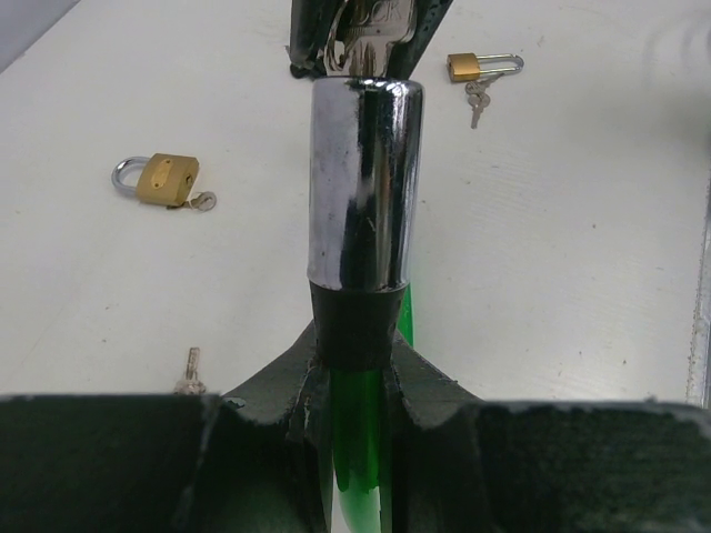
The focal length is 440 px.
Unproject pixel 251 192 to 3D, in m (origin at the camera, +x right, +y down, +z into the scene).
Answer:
(-0.091, -0.068, 0.379)

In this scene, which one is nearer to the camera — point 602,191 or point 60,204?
point 602,191

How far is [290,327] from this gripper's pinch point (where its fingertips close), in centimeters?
18.1

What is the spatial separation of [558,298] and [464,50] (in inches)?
10.93

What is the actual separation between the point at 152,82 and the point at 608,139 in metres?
0.448

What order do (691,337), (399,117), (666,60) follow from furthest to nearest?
(666,60), (691,337), (399,117)

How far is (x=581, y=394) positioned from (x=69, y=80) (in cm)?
56.6

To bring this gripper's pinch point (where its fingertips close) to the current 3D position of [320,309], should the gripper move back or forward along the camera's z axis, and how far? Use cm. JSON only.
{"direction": "back", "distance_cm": 5.9}

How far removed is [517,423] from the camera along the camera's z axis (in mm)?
33

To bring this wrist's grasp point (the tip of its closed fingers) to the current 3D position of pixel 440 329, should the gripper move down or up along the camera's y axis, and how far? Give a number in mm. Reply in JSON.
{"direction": "down", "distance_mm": 24}

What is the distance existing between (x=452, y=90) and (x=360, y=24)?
373mm

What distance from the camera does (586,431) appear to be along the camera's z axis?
3.2 centimetres

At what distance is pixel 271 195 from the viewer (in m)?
0.377

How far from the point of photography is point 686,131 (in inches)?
14.97

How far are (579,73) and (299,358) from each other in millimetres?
447

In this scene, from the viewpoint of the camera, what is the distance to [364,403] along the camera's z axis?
9.8 cm

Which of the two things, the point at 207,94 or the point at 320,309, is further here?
the point at 207,94

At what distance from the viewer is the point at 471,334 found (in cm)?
31.2

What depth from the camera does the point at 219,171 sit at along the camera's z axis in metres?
0.392

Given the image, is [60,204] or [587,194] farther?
[60,204]

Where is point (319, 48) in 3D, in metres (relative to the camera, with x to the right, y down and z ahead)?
(-0.007, -0.043, 0.084)

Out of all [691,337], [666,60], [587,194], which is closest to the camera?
[691,337]

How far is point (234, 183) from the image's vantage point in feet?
1.262

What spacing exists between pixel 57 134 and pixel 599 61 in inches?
21.26

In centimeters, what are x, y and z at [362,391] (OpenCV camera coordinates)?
(0.1, 2.7, 9.6)

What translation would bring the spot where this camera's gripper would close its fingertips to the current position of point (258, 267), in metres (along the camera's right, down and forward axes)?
(-0.078, -0.021, 0.197)

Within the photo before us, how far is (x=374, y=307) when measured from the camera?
0.088 metres
